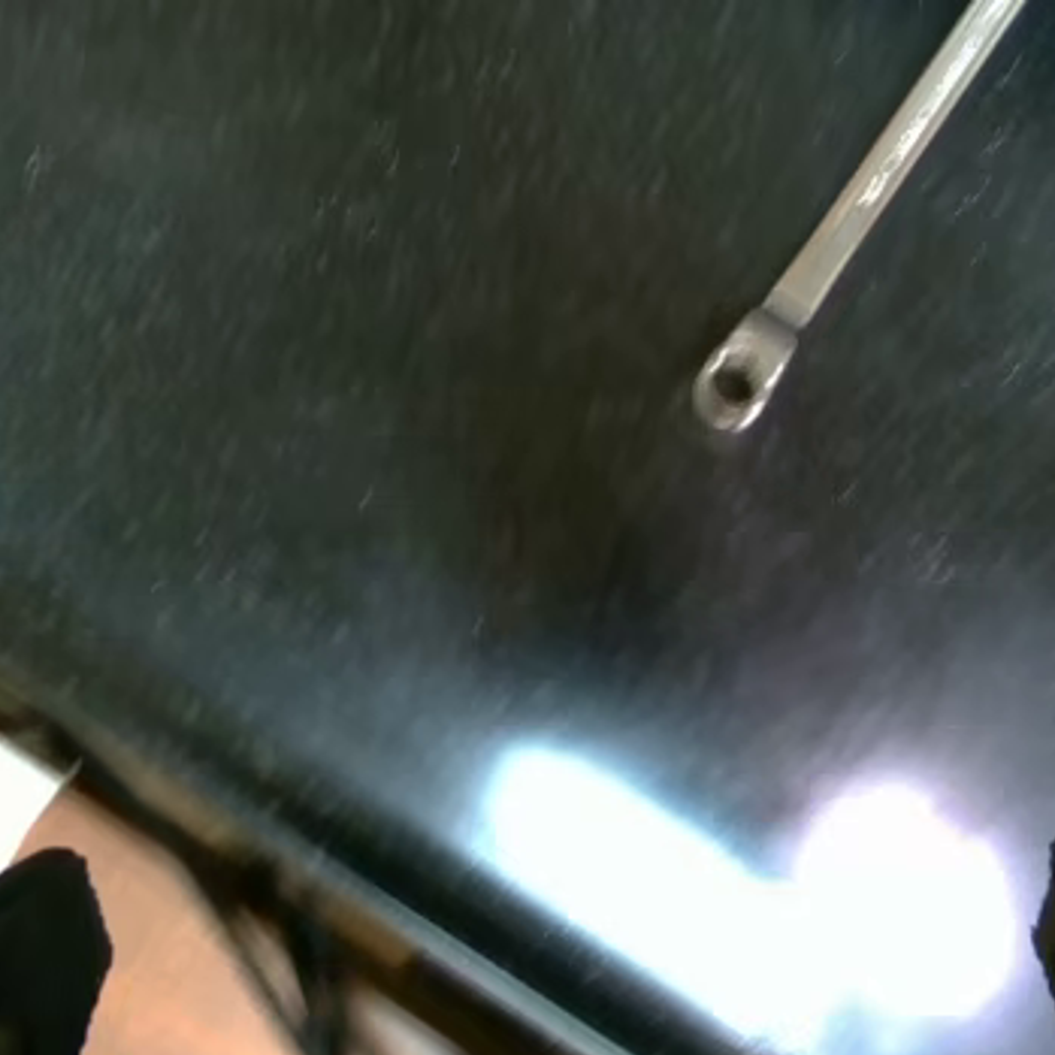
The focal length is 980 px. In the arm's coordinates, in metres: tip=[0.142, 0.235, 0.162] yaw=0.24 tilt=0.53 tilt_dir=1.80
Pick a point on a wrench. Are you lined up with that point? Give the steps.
Wrench: at (745, 364)
Where the gripper would land: (584, 722)
Error right in the picture ≈ 0.040 m
Error up in the picture ≈ 0.091 m
Picture right, in the arm's axes = (cos(yaw), sin(yaw)) = (cos(0.24), sin(0.24)) = (0.971, 0.238)
Picture up, in the arm's axes = (-sin(yaw), cos(yaw)) = (-0.238, 0.971)
Move = error right * picture right + error up * picture up = 0.040 * (0.971, 0.238) + 0.091 * (-0.238, 0.971) = (0.017, 0.098) m
New position = tip + move = (0.142, 0.235) + (0.017, 0.098) = (0.159, 0.333) m
Length of the move = sqrt(0.017^2 + 0.098^2) = 0.099 m
Lined up (within 0.02 m)? 0.099 >= 0.02, so no
